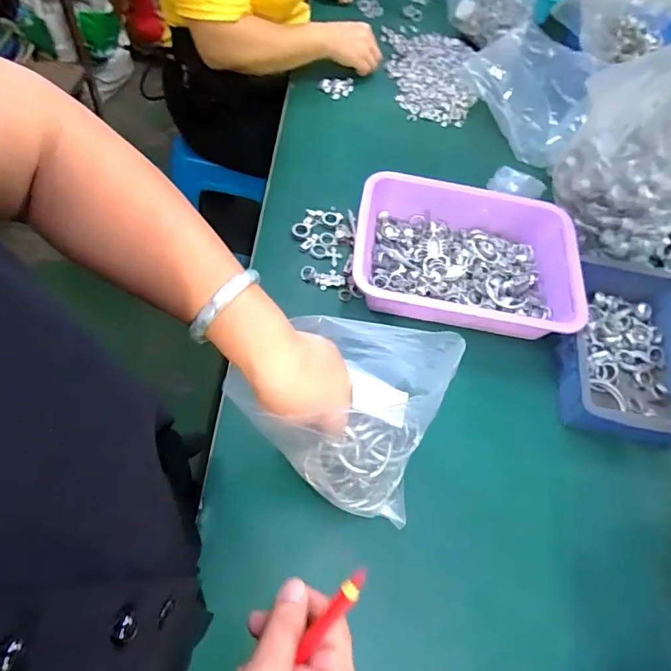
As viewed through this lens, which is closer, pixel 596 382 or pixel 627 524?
pixel 627 524

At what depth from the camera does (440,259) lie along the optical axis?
67.2 cm

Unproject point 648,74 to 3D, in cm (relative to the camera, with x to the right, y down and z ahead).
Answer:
(40.7, -33.8, 63.4)

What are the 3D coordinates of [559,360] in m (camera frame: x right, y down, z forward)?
(0.297, 0.033, 0.650)

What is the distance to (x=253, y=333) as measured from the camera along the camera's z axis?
33.9cm

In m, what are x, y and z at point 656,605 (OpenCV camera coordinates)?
(0.341, 0.287, 0.518)

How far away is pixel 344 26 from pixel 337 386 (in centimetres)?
74.6

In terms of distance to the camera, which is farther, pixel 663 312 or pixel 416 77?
pixel 416 77

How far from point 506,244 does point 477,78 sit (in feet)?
1.10

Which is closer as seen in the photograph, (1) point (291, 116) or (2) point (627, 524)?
(2) point (627, 524)

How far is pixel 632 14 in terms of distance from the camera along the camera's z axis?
3.277 ft

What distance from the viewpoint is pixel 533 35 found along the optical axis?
97.3 cm

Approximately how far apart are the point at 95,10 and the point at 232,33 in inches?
42.17

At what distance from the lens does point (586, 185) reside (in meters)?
0.67

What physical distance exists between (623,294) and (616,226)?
98 mm

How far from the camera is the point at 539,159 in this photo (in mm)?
838

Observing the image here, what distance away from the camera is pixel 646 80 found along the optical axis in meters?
0.64

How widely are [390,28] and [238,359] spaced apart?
3.156ft

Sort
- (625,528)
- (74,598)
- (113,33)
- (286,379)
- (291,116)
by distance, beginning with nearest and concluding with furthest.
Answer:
(74,598) < (286,379) < (625,528) < (291,116) < (113,33)

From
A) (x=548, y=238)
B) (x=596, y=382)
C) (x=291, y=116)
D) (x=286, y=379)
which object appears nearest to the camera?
(x=286, y=379)

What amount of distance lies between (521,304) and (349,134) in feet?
1.47

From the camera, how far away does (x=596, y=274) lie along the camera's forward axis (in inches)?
27.45

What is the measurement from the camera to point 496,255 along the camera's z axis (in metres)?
0.70
